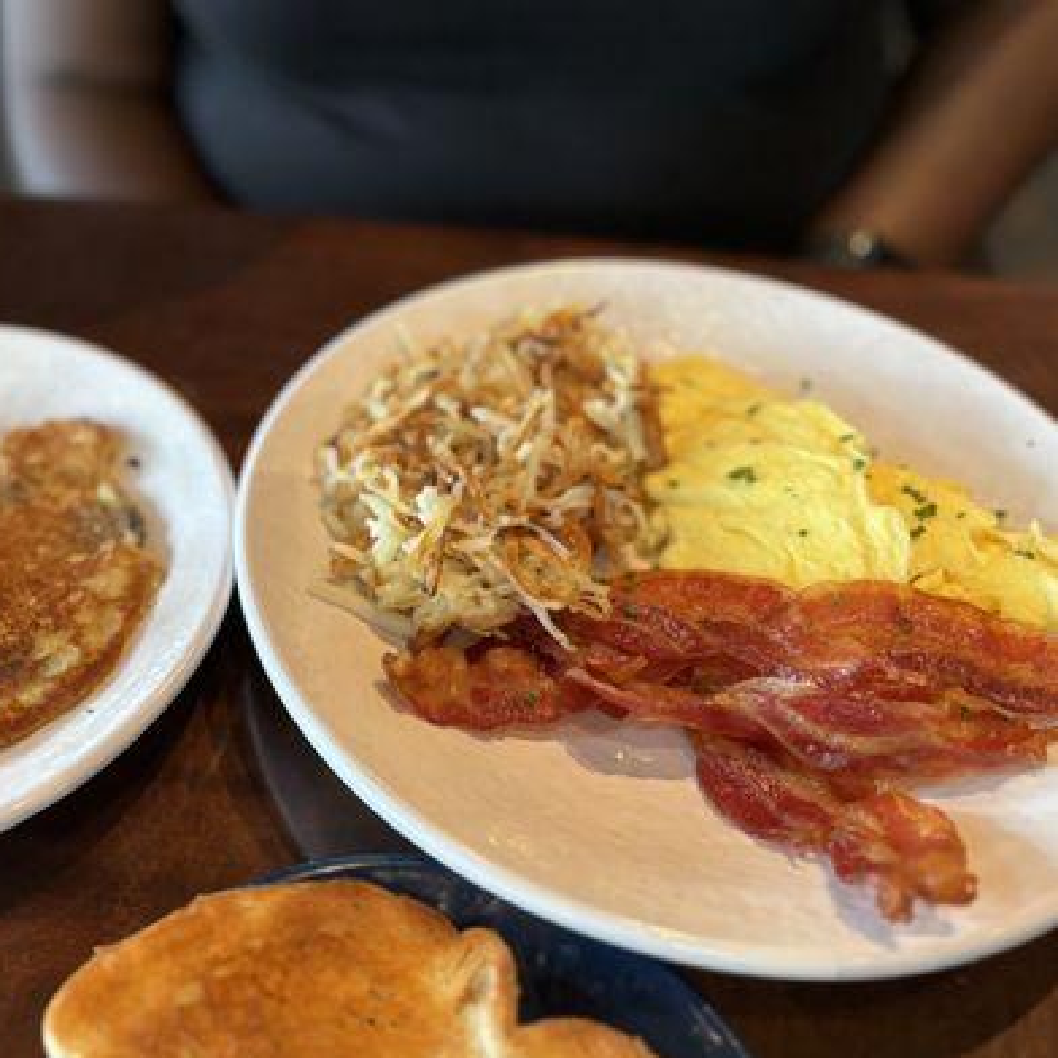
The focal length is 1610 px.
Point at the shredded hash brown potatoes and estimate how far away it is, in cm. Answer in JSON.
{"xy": [492, 479], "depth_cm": 49.3}
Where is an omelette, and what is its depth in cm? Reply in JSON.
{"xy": [824, 503], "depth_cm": 48.3}
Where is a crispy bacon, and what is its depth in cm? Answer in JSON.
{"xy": [786, 708], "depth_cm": 42.5}
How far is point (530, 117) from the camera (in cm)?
66.1
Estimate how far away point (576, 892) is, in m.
0.392
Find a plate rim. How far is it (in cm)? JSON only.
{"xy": [484, 865], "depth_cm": 39.4}
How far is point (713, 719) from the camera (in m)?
0.431
